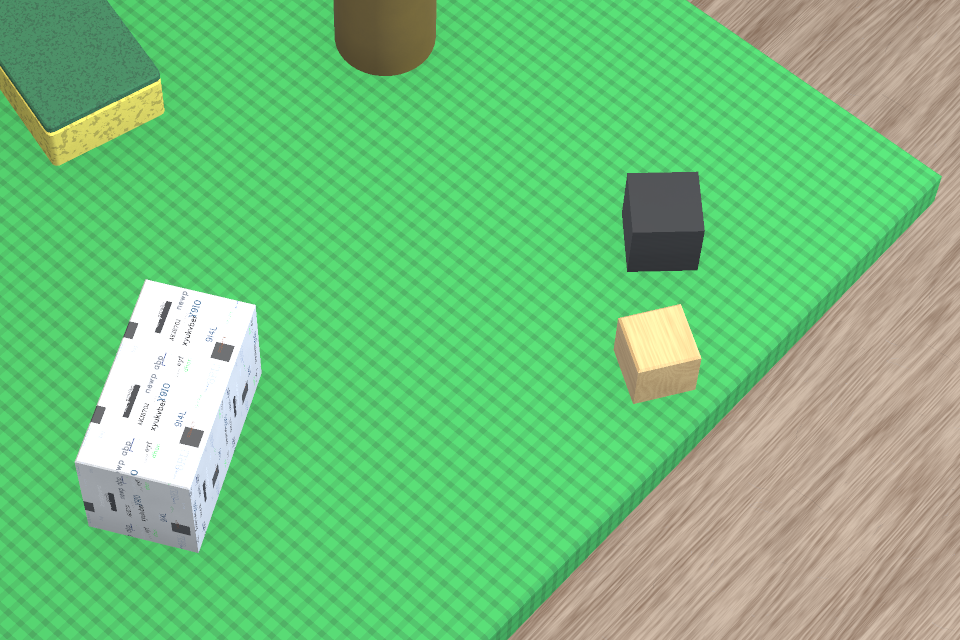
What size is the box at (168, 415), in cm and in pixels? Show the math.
Real size ~ 13.5 cm
Edges: (127, 535), (211, 295)
Size in the image = sqrt((211 - 127)**2 + (535 - 295)**2) = 254 px
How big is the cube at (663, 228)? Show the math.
Real size ~ 5.6 cm
Edges: (662, 172), (664, 270)
Size in the image = sqrt((664 - 662)**2 + (270 - 172)**2) = 98 px
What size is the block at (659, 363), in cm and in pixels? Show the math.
Real size ~ 4.9 cm
Edges: (647, 311), (667, 395)
Size in the image = sqrt((667 - 647)**2 + (395 - 311)**2) = 86 px
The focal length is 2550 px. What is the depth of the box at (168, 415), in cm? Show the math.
Depth = focal length * real size / size in the image = 2550 * 13.5 / 254 = 135.5 cm
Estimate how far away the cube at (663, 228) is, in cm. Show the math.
Depth = focal length * real size / size in the image = 2550 * 5.6 / 98 = 145.7 cm
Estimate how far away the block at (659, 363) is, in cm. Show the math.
Depth = focal length * real size / size in the image = 2550 * 4.9 / 86 = 145.3 cm
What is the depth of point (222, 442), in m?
1.353
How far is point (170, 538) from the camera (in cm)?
135.1
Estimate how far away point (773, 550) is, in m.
2.221
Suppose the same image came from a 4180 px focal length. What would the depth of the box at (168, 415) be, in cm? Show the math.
Depth = focal length * real size / size in the image = 4180 * 13.5 / 254 = 222.2 cm
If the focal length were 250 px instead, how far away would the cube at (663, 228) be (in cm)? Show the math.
Depth = focal length * real size / size in the image = 250 * 5.6 / 98 = 14.3 cm
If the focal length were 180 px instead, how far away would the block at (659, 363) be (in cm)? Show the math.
Depth = focal length * real size / size in the image = 180 * 4.9 / 86 = 10.3 cm
